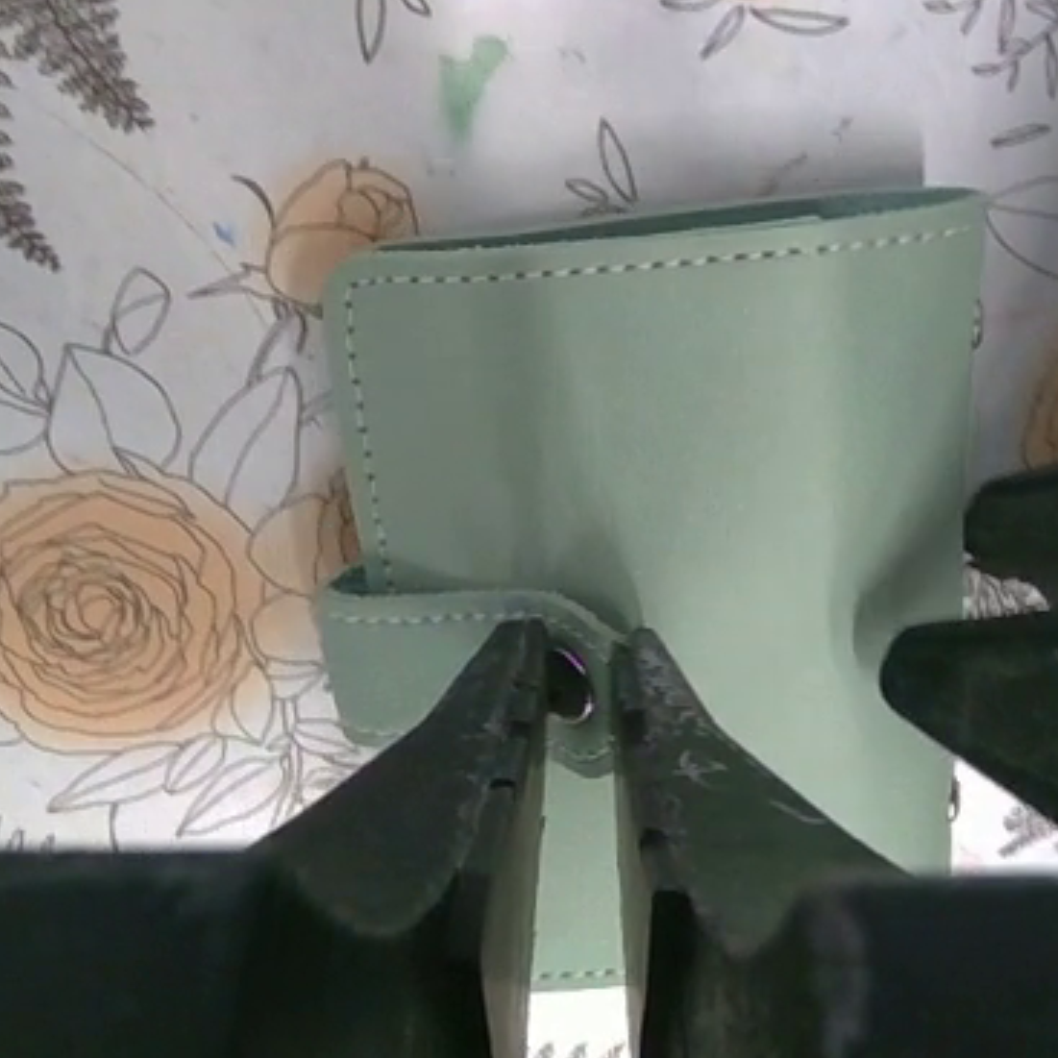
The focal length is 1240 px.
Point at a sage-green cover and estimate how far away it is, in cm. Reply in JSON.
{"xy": [652, 396], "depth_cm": 14.0}
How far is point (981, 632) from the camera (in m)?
0.140
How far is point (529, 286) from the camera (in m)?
0.137
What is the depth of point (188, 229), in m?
0.142
